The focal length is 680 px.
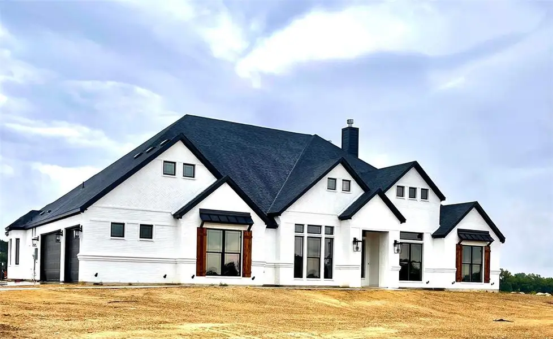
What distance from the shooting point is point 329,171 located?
114 ft

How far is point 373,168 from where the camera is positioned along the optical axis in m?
41.8

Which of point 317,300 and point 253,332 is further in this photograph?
point 317,300

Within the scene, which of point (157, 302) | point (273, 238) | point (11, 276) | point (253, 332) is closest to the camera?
point (253, 332)

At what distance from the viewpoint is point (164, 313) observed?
20.7 meters

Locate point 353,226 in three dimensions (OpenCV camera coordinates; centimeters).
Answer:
(389, 291, 3431)

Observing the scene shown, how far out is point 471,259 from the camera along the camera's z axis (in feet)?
127

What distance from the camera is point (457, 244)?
38000 mm

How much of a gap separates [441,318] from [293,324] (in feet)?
25.8

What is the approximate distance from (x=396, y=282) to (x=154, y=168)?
556 inches

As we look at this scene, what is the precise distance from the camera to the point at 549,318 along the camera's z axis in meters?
27.0

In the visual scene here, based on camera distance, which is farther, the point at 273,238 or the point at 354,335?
the point at 273,238

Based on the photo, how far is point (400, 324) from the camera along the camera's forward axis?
2181cm

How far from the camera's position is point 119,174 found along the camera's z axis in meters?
31.3

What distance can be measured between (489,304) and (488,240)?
26.7ft

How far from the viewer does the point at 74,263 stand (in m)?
30.5

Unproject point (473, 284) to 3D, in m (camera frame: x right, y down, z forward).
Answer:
(11.23, 6.56, 38.56)

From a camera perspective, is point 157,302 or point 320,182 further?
point 320,182

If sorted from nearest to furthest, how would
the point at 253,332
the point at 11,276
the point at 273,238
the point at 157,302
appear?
the point at 253,332 < the point at 157,302 < the point at 273,238 < the point at 11,276

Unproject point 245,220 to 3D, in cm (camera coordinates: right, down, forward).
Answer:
(-145, 240, 3178)

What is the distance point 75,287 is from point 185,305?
5655 mm

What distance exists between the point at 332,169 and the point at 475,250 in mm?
10655

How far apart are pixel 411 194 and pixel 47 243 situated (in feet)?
64.7
